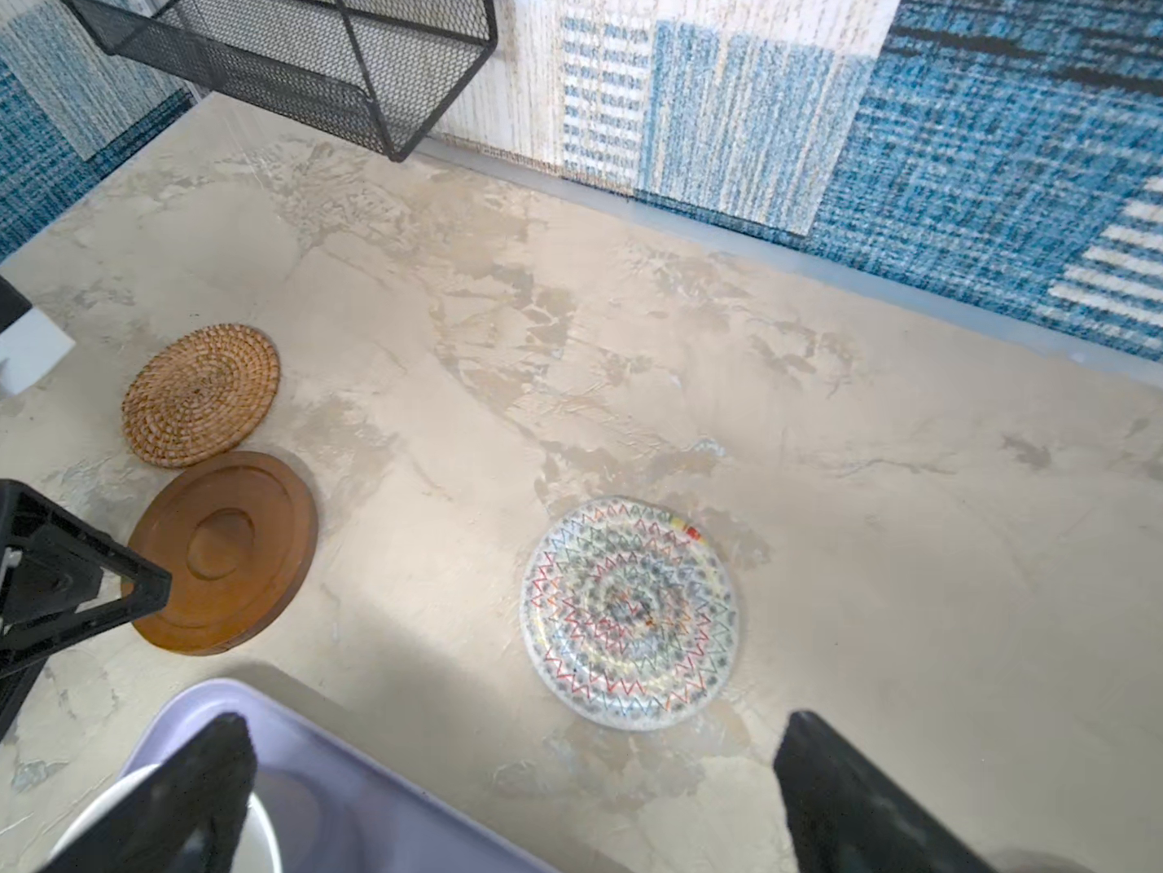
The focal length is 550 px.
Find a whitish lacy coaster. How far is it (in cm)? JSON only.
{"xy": [625, 598], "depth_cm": 27.4}
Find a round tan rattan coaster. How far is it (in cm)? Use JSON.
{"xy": [202, 391], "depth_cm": 37.3}
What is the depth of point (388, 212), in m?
0.445
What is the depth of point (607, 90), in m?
0.394
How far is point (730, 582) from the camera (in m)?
0.278
